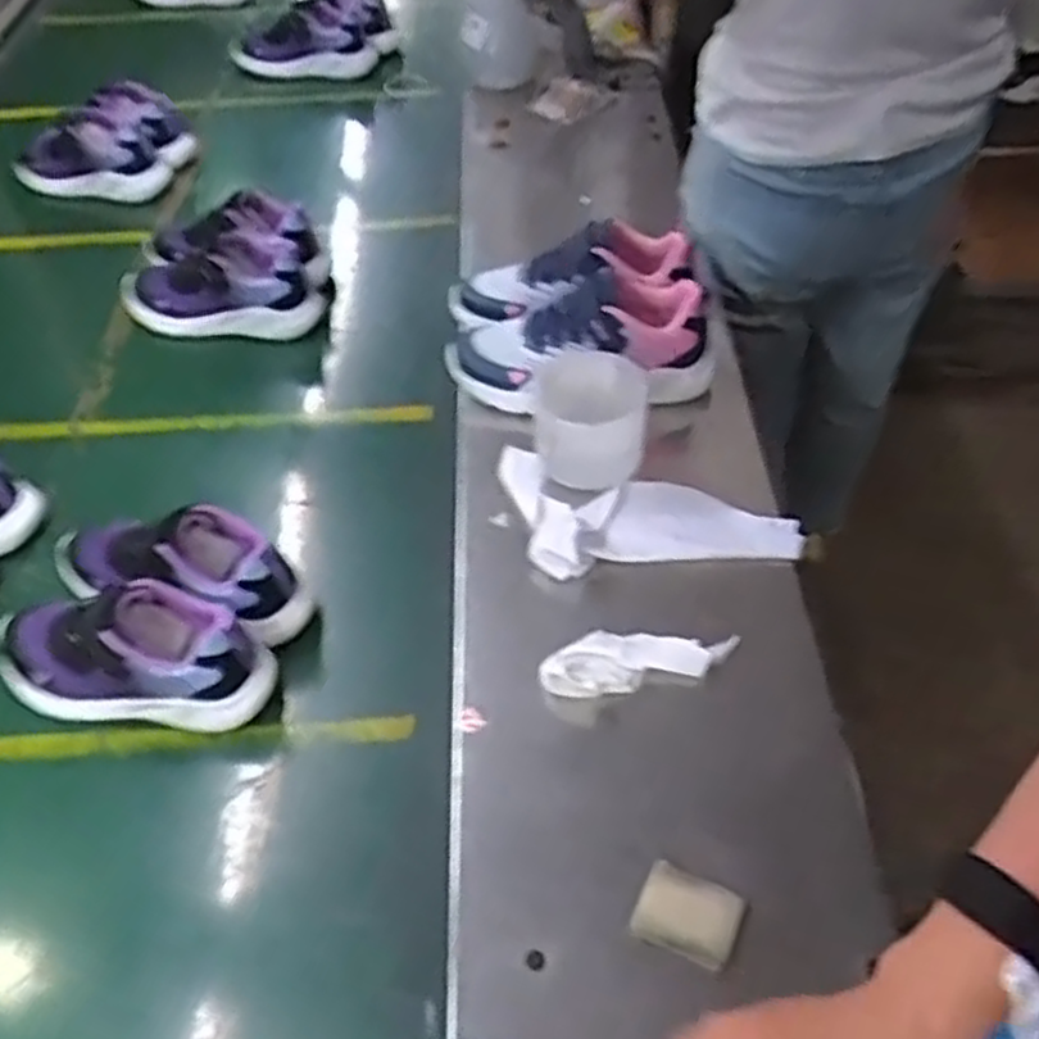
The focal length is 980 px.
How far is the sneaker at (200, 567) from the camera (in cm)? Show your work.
Opposite edges: (57, 541), (316, 609)
Real span across the view: about 20.8 cm
Span in the image = sqrt((316 - 57)^2 + (609 - 541)^2) = 268 px
Depth = focal length * real span / span in the image = 980 * 20.8 / 268 = 76.1 cm
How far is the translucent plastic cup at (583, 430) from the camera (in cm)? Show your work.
Opposite edges: (590, 350), (590, 491)
Real span across the view: about 12.1 cm
Span in the image = 491 - 350 = 141 px
Depth = focal length * real span / span in the image = 980 * 12.1 / 141 = 84.1 cm
